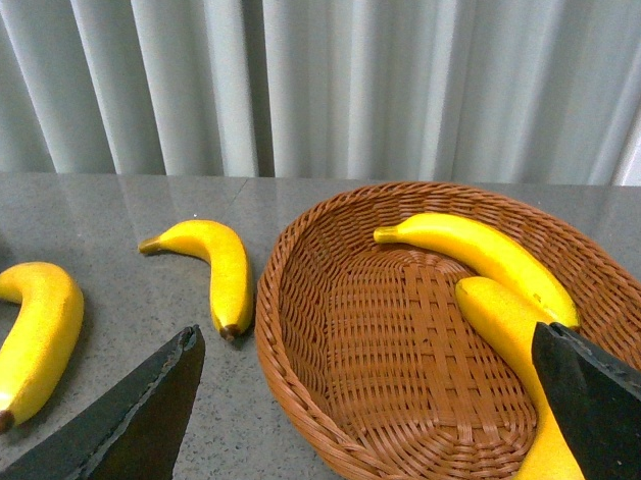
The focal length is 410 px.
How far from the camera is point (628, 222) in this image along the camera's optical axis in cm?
49.4

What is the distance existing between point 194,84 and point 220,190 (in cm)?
17.0

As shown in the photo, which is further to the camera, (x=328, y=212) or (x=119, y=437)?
(x=328, y=212)

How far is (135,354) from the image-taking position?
310mm

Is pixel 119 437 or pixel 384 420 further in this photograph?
pixel 384 420

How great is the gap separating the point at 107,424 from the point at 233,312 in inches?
9.73

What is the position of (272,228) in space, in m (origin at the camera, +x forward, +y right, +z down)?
(0.486, -0.058, -0.013)

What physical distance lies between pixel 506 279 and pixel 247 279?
0.695ft

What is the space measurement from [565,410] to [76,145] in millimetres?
752

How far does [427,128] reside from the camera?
0.61 m

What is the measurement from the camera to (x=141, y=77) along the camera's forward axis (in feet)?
2.00

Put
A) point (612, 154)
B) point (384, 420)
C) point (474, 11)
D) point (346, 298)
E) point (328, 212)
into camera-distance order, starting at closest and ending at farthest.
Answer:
point (384, 420)
point (346, 298)
point (328, 212)
point (474, 11)
point (612, 154)

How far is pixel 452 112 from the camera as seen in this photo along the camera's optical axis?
59.6 cm

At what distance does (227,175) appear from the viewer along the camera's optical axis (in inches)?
26.21

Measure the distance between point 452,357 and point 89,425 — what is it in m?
0.27

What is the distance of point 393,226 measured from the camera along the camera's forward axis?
0.42m

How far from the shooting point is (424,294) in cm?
35.4

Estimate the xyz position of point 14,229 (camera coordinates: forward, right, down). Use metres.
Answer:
(0.492, -0.372, -0.012)

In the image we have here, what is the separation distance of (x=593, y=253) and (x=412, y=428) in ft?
0.65

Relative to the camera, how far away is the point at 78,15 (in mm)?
535

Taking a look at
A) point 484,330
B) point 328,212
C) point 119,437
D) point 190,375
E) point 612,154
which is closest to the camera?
point 119,437

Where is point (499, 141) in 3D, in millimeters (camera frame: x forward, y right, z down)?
(623, 276, -153)

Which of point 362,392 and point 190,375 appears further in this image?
point 362,392
